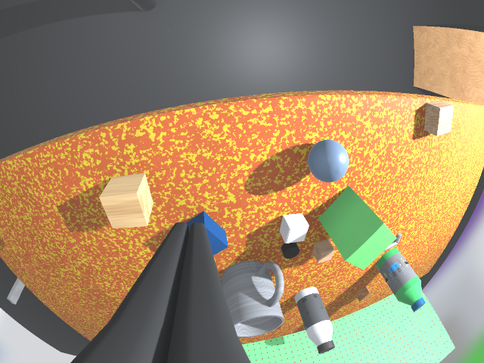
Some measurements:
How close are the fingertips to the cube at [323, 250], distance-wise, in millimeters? My estimate: 250 millimeters.
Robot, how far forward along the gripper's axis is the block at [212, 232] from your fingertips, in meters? Still 0.116 meters.
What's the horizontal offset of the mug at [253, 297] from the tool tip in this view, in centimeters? It comes to 6.0 centimeters to the right.
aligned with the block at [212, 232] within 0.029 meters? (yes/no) no
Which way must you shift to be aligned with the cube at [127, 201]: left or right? From what I can see, left.
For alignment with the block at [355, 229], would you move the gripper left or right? Going by the photo, right.
